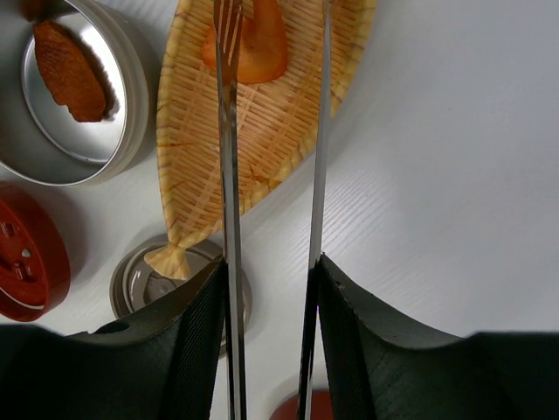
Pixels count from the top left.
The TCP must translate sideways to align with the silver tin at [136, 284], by 0.116 m to the left.
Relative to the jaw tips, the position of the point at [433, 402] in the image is lower.
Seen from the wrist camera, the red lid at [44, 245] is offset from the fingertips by 0.165 m to the left.
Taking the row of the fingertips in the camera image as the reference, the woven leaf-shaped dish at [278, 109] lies above it.
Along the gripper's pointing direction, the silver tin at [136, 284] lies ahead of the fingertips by 0.058 m.
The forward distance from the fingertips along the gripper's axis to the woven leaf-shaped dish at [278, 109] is 0.116 m.
